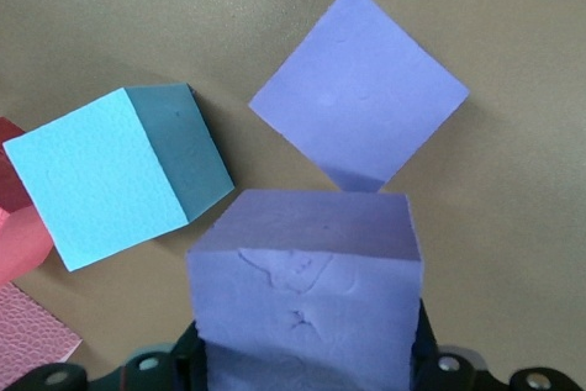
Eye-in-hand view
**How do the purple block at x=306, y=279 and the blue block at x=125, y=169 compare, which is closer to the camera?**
The purple block.

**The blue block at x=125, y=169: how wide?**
8 centimetres.

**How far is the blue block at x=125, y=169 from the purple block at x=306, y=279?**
11 centimetres.

